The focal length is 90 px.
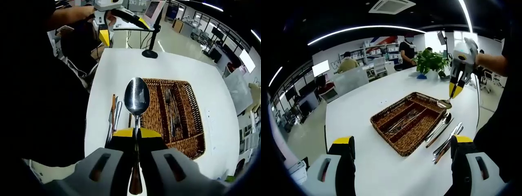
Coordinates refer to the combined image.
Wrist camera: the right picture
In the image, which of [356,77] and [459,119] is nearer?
[459,119]

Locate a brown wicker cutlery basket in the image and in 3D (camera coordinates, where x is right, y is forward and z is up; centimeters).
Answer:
(388, 109), at (-6.5, 47.9, -4.7)

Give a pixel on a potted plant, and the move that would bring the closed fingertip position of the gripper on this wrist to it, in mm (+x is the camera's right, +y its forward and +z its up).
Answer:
(430, 61), offset (283, 584, 413)

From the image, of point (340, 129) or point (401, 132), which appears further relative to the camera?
point (340, 129)

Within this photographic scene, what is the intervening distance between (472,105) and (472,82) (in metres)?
0.40

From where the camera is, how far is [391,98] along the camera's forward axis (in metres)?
0.65

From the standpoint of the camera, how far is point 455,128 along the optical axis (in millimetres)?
332

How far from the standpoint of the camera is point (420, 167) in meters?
0.22

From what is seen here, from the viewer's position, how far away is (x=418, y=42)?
5.21 metres

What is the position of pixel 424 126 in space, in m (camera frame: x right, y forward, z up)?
(0.110, 0.379, -0.121)

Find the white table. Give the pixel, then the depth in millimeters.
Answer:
[358, 110], 566 millimeters

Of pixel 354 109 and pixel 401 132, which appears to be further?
pixel 354 109

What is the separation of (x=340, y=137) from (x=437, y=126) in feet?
1.67

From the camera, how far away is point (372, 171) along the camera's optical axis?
220mm

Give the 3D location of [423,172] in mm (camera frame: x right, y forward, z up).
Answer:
(75, 204, -235)

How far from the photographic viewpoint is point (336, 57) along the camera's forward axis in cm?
344.4

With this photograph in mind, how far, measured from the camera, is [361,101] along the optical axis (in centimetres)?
67.1

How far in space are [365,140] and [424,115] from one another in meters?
0.32

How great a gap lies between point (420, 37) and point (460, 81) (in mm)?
6643

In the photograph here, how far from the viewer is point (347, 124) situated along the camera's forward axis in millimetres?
448

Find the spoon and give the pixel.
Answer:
[444, 103]
